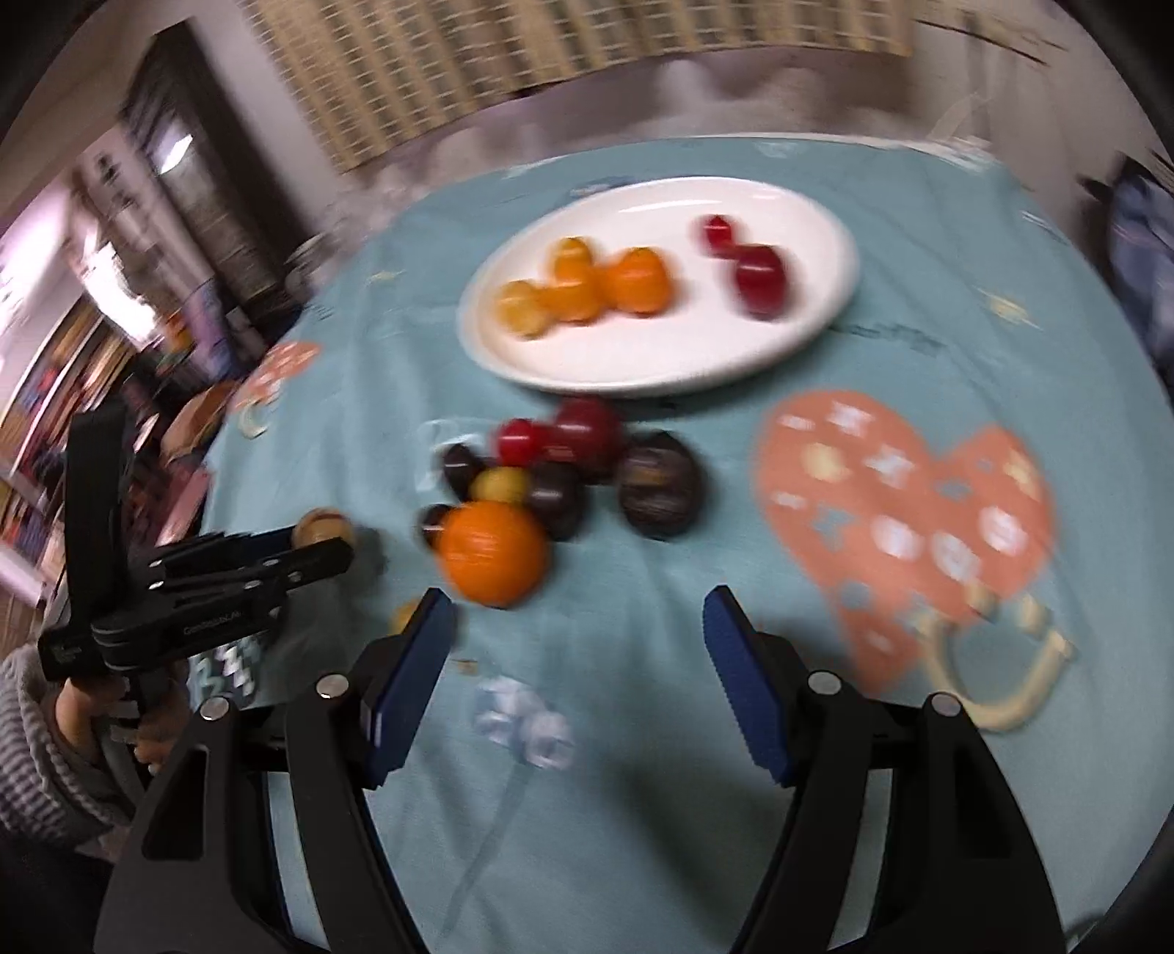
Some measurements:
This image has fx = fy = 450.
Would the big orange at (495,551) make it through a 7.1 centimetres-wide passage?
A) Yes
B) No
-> A)
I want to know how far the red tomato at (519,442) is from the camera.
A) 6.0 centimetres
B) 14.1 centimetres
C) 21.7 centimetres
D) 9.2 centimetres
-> C)
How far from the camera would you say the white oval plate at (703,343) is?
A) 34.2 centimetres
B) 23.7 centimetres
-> B)
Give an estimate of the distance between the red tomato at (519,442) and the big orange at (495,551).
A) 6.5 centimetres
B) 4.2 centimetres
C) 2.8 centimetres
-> A)
